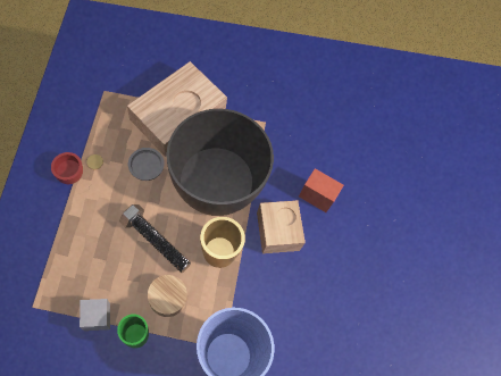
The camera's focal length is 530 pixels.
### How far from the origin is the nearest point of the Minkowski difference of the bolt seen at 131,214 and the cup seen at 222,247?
approximately 0.019 m

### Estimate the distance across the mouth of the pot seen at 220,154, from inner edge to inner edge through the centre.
approximately 0.132 m

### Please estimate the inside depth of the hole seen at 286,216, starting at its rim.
approximately 0.003 m

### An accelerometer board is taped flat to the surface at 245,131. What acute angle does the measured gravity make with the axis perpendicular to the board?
approximately 83°

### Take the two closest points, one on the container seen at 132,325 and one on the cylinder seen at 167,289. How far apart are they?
approximately 0.020 m

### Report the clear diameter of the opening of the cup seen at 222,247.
approximately 0.047 m

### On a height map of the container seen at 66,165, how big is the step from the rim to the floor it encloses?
approximately 0.015 m

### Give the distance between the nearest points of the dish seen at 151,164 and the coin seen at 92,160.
approximately 0.037 m

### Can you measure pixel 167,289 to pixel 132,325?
approximately 0.064 m

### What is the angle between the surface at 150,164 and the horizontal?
approximately 0°

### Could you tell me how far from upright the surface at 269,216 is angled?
approximately 90°

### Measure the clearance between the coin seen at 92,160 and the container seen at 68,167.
approximately 0.007 m

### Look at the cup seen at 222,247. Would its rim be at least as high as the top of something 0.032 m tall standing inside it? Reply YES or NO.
YES

